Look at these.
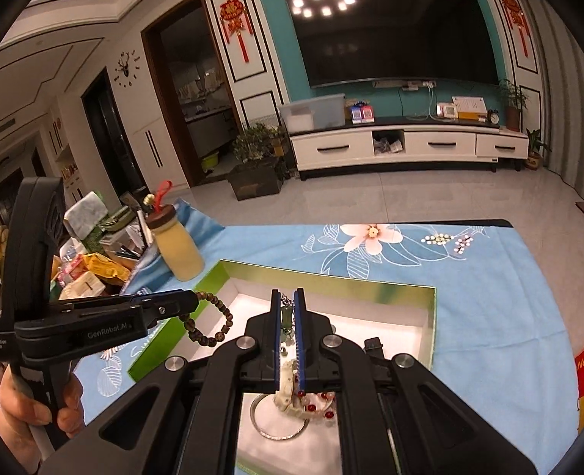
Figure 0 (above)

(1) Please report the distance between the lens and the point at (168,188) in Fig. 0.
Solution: 0.4 m
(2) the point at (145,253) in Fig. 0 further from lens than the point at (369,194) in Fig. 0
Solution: no
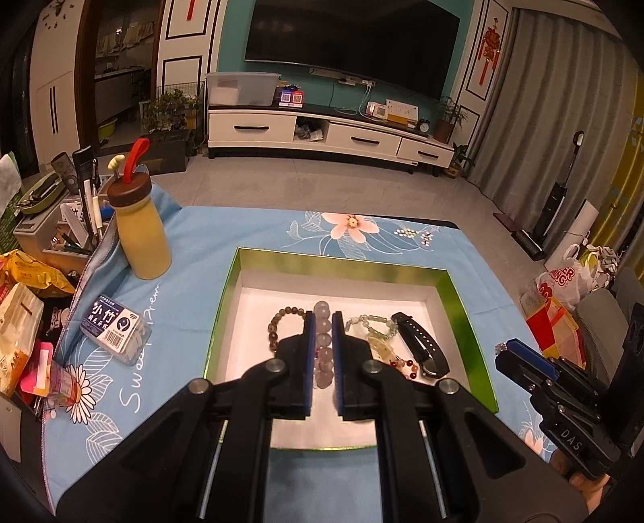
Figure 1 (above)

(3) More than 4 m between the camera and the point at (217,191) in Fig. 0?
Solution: no
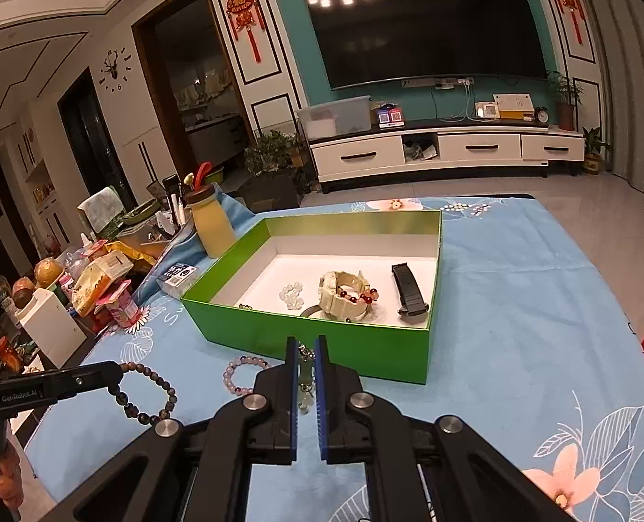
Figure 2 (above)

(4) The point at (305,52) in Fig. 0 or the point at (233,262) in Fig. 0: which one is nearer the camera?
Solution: the point at (233,262) in Fig. 0
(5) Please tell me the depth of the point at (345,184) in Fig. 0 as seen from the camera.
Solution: 1.6 m
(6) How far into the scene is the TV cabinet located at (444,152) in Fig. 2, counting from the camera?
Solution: 1.7 m
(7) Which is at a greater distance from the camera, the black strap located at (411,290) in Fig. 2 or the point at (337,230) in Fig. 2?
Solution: the point at (337,230) in Fig. 2
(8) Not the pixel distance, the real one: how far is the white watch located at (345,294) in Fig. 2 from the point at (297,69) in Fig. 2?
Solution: 2.1 m
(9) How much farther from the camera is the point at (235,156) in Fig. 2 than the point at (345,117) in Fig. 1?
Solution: 2.1 m
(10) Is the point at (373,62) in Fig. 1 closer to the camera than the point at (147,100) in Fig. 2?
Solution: yes
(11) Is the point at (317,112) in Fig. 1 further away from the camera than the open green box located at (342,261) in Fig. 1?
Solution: yes
